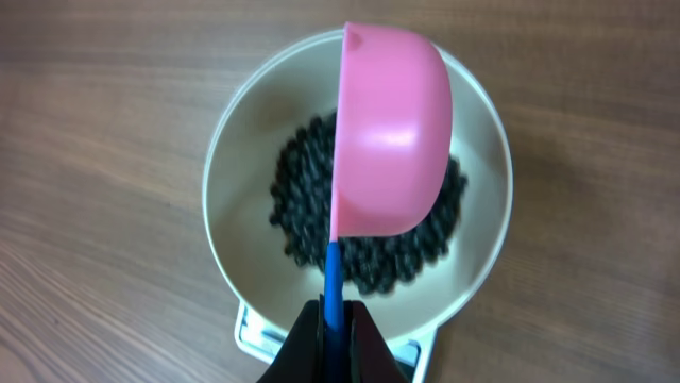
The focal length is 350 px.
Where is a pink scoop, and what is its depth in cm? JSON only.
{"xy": [395, 106], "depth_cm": 10.0}
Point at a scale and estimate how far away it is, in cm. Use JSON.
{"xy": [258, 336], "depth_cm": 27.8}
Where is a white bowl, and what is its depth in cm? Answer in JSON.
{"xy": [287, 94], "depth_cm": 22.7}
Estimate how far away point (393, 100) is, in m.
0.100
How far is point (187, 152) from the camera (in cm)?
34.8
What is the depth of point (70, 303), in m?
0.378
